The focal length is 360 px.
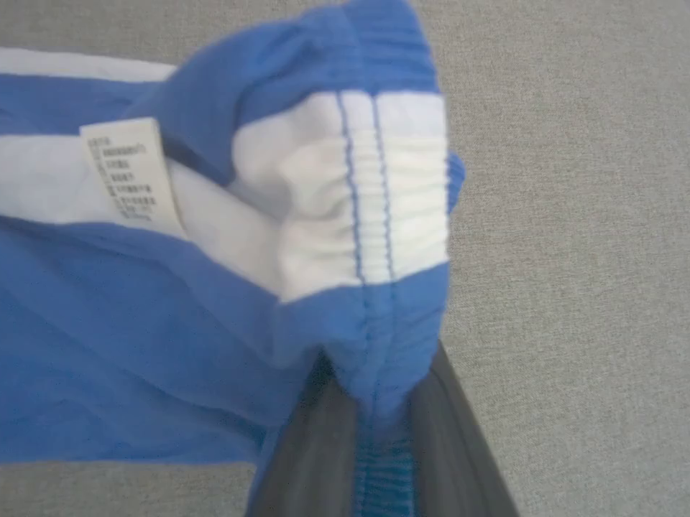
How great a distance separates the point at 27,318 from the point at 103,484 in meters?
0.07

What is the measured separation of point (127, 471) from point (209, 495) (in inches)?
1.31

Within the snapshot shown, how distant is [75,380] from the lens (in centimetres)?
13.6

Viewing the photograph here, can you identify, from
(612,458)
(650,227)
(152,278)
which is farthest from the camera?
(650,227)

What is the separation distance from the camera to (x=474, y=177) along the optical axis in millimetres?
184

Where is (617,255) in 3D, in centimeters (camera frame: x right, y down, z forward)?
(15.2, -0.1, 18.7)

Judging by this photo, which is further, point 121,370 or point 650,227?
point 650,227

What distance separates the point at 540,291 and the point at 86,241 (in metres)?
0.20

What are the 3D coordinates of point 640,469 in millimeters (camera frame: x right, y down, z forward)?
(149, 107, 165)

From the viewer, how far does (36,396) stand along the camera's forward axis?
5.36 inches

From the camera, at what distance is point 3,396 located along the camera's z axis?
0.13 meters

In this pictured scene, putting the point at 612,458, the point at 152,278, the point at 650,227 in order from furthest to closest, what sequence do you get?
the point at 650,227
the point at 612,458
the point at 152,278

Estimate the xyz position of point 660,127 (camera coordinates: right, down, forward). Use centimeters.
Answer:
(20.6, -8.6, 21.4)

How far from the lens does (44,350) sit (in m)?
0.14

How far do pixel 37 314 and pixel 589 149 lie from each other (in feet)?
0.92

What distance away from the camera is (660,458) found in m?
0.17

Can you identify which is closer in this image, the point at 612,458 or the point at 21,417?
the point at 21,417

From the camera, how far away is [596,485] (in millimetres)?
162

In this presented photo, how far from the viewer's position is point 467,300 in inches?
6.71

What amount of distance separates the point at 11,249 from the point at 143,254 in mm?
49

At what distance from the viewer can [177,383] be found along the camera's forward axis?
13.0 cm

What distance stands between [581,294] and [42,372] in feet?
0.80
